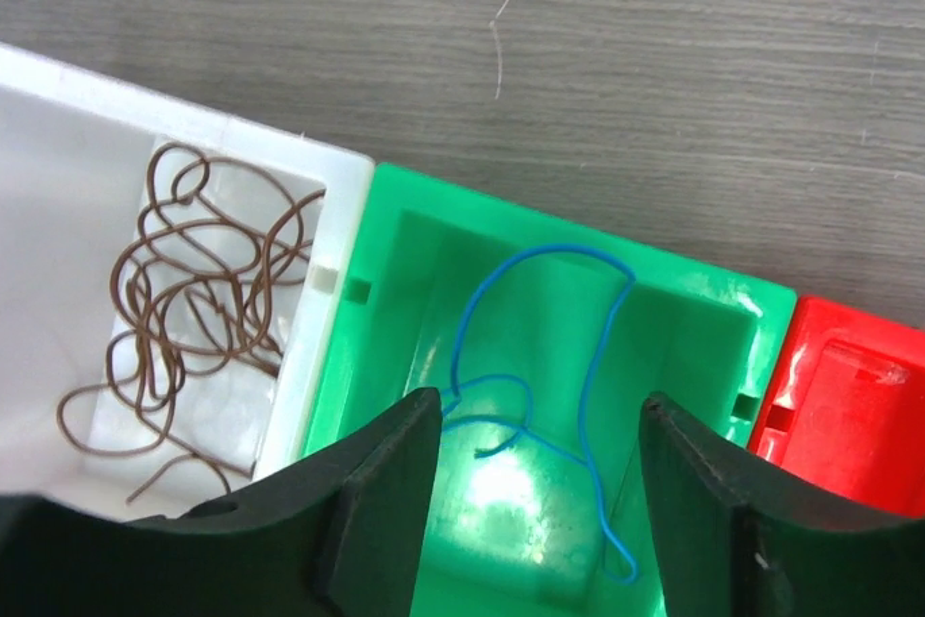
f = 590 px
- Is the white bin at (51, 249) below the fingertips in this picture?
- No.
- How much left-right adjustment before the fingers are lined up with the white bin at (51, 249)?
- Left: 6.5 in.
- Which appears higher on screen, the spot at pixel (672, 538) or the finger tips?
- The finger tips.
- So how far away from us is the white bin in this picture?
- Around 7.7 in.
